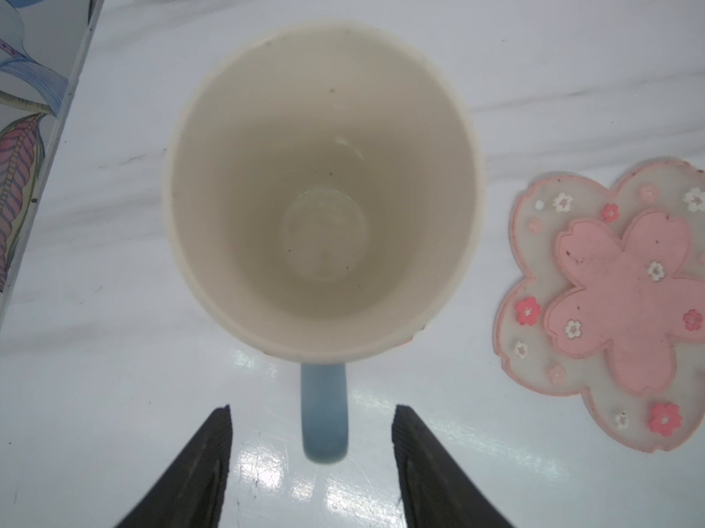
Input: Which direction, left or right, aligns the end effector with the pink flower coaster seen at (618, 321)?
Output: The pink flower coaster seen at (618, 321)? right.
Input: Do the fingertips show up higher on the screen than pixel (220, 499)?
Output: Yes.
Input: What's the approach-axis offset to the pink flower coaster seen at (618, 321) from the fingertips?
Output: Around 7.4 centimeters to go.
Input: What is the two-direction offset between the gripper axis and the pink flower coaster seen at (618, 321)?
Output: It's 17.5 centimeters to the right and 2.0 centimeters down in the gripper's frame.
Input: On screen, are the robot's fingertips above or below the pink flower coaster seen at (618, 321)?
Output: In the camera image, the robot's fingertips are below the pink flower coaster seen at (618, 321).
